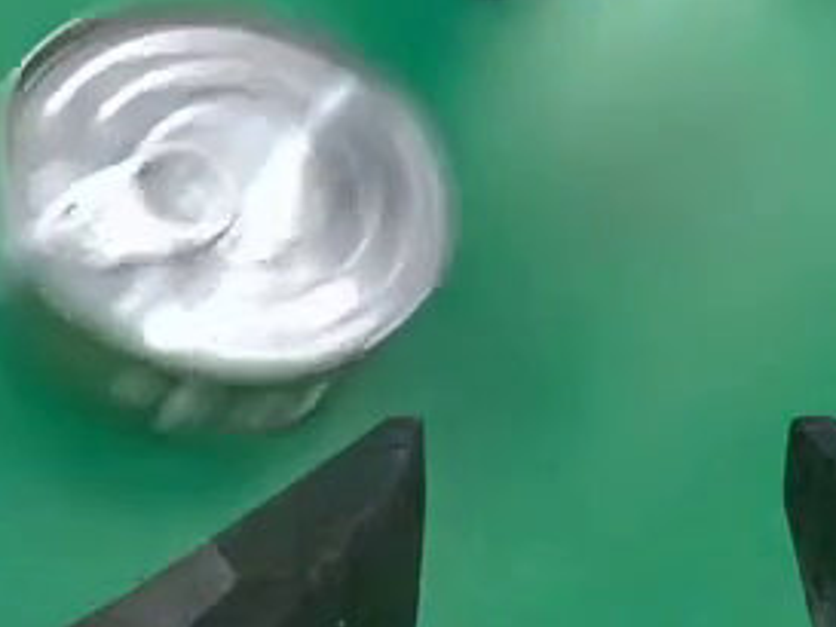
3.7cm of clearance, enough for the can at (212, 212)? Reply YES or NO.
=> NO
